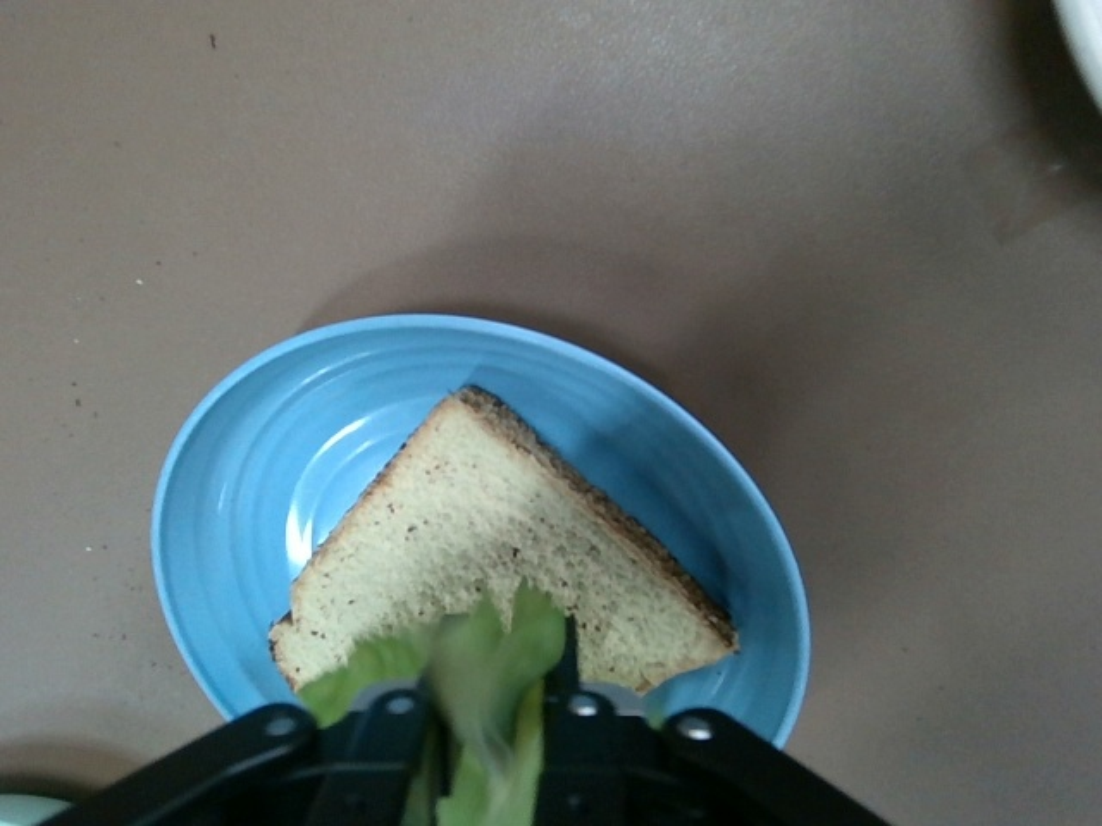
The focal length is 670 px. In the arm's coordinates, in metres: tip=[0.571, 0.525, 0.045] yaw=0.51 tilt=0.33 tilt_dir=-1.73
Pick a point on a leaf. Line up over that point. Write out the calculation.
Leaf: pixel (489, 663)
Where the gripper would land: (535, 592)
Error right in the picture: about 0.002 m
Error up in the picture: about 0.017 m (measured in the arm's xy plane; from this camera angle, the point appears below the landing spot)
Picture right, in the arm's axes = (cos(yaw), sin(yaw)) = (cos(0.51), sin(0.51)) = (0.873, 0.488)
Picture up, in the arm's axes = (-sin(yaw), cos(yaw)) = (-0.488, 0.873)
Move = error right * picture right + error up * picture up = 0.002 * (0.873, 0.488) + 0.017 * (-0.488, 0.873) = (-0.007, 0.016) m
New position = tip + move = (0.571, 0.525) + (-0.007, 0.016) = (0.564, 0.541) m
Distance to move = sqrt((-0.007)^2 + 0.016^2) = 0.017 m
Lined up before the move (within 0.02 m)? 0.017 < 0.02, so yes
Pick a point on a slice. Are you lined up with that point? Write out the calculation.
Slice: pixel (500, 532)
Where the gripper would land: (535, 592)
Error right in the picture: about -0.011 m
Error up in the picture: about 0.018 m
Picture right, in the arm's axes = (cos(yaw), sin(yaw)) = (cos(0.51), sin(0.51)) = (0.873, 0.488)
Picture up, in the arm's axes = (-sin(yaw), cos(yaw)) = (-0.488, 0.873)
Move = error right * picture right + error up * picture up = -0.011 * (0.873, 0.488) + 0.018 * (-0.488, 0.873) = (-0.018, 0.010) m
New position = tip + move = (0.571, 0.525) + (-0.018, 0.010) = (0.553, 0.535) m
Distance to move = sqrt((-0.018)^2 + 0.010^2) = 0.021 m
Lined up (within 0.02 m)? 0.021 >= 0.02, so no
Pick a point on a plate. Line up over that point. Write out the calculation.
Plate: pixel (224, 515)
Where the gripper would land: (535, 592)
Error right in the picture: about -0.098 m
Error up in the picture: about 0.015 m
Picture right, in the arm's axes = (cos(yaw), sin(yaw)) = (cos(0.51), sin(0.51)) = (0.873, 0.488)
Picture up, in the arm's axes = (-sin(yaw), cos(yaw)) = (-0.488, 0.873)
Move = error right * picture right + error up * picture up = -0.098 * (0.873, 0.488) + 0.015 * (-0.488, 0.873) = (-0.093, -0.035) m
New position = tip + move = (0.571, 0.525) + (-0.093, -0.035) = (0.478, 0.490) m
Distance to move = sqrt((-0.093)^2 + (-0.035)^2) = 0.099 m
Lined up before the move (within 0.02 m)? 0.099 >= 0.02, so no
